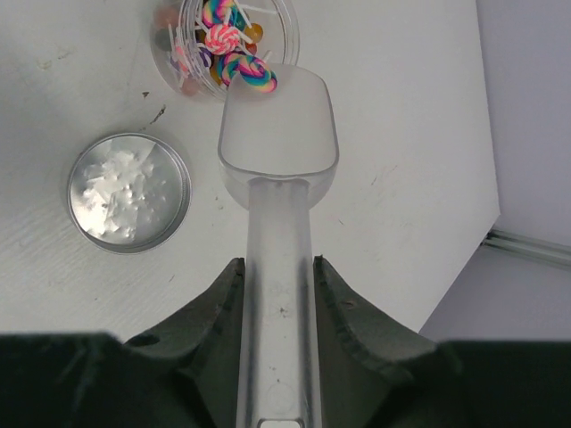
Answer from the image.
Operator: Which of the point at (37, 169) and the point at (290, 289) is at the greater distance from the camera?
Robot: point at (37, 169)
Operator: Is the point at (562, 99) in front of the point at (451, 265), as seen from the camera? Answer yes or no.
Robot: yes
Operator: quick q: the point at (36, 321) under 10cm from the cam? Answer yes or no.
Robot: no
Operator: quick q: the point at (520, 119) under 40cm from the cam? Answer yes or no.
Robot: no
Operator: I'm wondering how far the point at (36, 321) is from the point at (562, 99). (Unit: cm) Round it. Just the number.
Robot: 65
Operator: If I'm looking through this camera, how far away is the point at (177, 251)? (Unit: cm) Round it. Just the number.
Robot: 31
